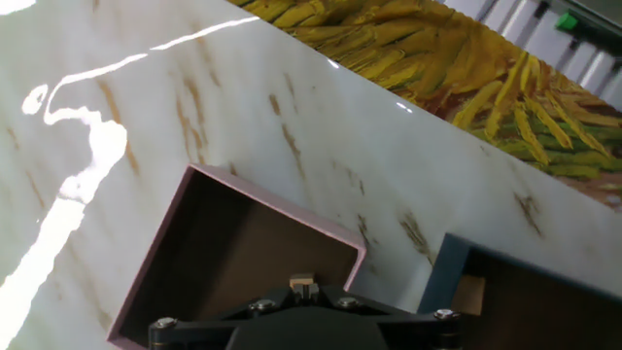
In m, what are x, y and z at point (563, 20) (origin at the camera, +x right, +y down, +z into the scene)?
(0.211, -0.127, 0.373)

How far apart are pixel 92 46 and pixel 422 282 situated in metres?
0.36

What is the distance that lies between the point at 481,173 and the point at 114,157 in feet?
1.07

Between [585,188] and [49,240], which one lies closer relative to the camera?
[585,188]

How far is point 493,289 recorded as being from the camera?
37.4cm

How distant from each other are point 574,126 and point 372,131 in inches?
6.71

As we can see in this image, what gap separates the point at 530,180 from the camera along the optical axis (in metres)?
0.38

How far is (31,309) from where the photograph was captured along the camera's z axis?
0.40 meters

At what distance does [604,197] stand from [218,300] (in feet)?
1.13

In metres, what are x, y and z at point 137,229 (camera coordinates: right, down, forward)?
(-0.159, 0.053, 0.397)

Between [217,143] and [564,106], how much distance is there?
30.2cm

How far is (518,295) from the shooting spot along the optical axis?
0.37 metres

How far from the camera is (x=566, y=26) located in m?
0.37

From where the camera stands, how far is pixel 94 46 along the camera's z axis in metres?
0.40

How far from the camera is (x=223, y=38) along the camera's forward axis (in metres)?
0.39

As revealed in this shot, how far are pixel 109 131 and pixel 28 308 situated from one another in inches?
7.02

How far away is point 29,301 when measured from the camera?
402 mm

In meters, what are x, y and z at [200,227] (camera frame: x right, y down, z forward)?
(-0.100, 0.049, 0.390)

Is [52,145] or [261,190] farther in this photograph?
[52,145]

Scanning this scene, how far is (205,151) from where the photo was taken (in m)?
0.39

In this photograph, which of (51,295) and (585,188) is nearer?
(585,188)
